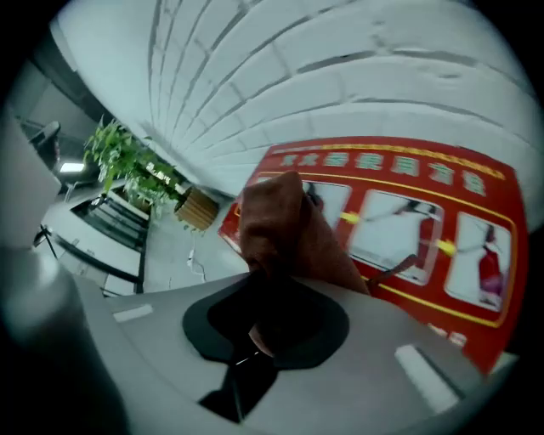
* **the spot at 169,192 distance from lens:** 102.2 centimetres
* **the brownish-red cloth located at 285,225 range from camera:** 10.4 centimetres
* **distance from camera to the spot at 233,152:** 44.2 centimetres
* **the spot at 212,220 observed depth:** 133.8 centimetres
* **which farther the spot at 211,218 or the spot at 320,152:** the spot at 211,218
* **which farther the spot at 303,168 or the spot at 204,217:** the spot at 204,217
